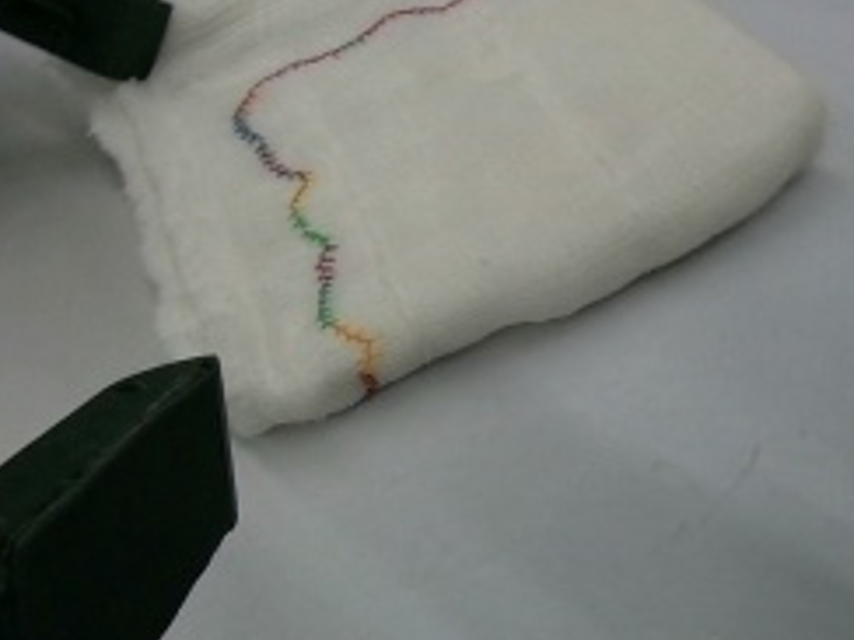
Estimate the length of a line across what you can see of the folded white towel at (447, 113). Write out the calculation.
True span ≈ 14.5 cm
Endpoints: (140, 244), (707, 4)
Span in pixels = sqrt((707 - 140)^2 + (244 - 4)^2) = 616 px
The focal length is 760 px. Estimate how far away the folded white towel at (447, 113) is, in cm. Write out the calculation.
Distance = focal length * true span / span in pixels = 760 * 14.5 / 616 = 17.9 cm
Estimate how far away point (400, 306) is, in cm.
14.9
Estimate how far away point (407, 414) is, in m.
0.152
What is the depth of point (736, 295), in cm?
15.4
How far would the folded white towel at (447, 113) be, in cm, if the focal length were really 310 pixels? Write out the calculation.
Distance = focal length * true span / span in pixels = 310 * 14.5 / 616 = 7.3 cm
